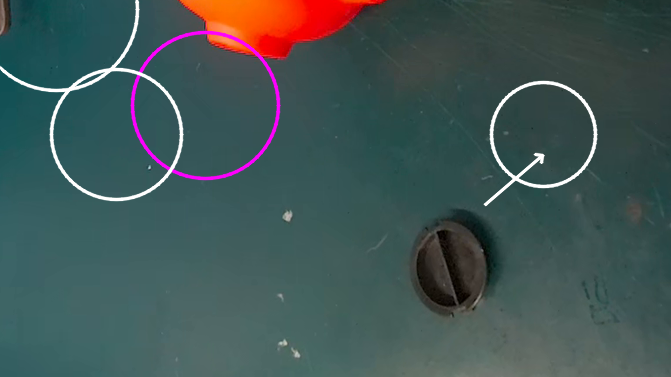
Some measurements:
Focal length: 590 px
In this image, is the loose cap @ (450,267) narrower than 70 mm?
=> Yes
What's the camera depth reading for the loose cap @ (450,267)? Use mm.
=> Roughly 242 mm from the viewpoint.
